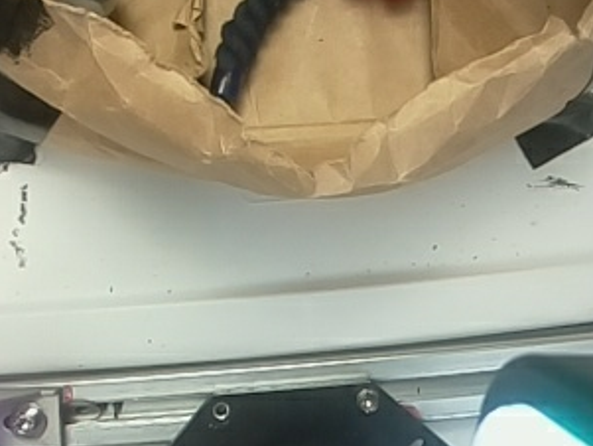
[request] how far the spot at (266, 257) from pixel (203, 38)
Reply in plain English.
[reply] About 9.9cm, straight-line.
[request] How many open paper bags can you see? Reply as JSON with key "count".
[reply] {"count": 1}
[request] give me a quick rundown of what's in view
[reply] A crumpled brown paper container sits open on a white surface, with a dark ridged, curved item inside and a bit of something red at the top edge. Black patches that look like tape sit on either side of it. Along the bottom there's a metal rail, a black plate and a dark rounded shape with a bright teal area.
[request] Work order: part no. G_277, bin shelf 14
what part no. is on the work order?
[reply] The part number is G_277.
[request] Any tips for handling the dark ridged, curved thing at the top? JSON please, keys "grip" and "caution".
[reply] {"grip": "close gently across the curved body", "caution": "lift slowly and avoid snagging the paper around it"}
